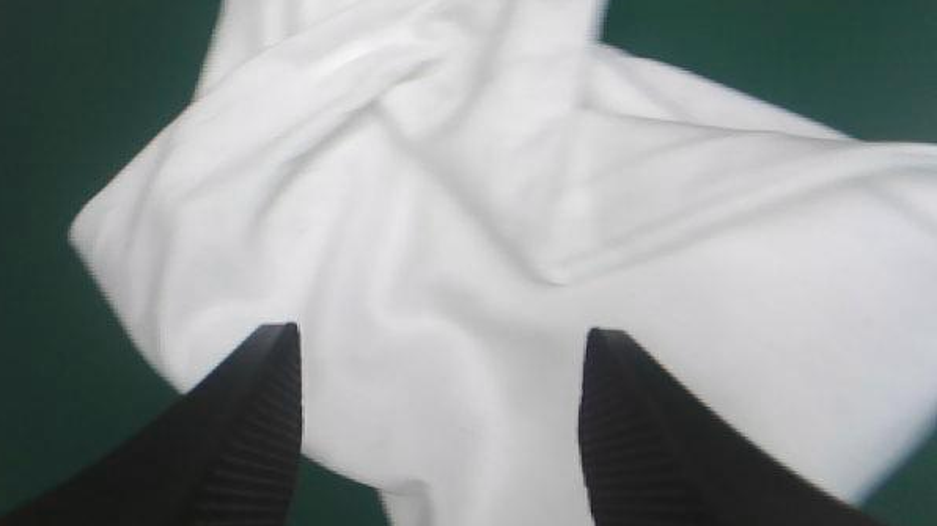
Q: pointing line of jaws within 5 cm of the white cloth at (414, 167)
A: yes
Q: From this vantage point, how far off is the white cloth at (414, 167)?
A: about 26.7 cm
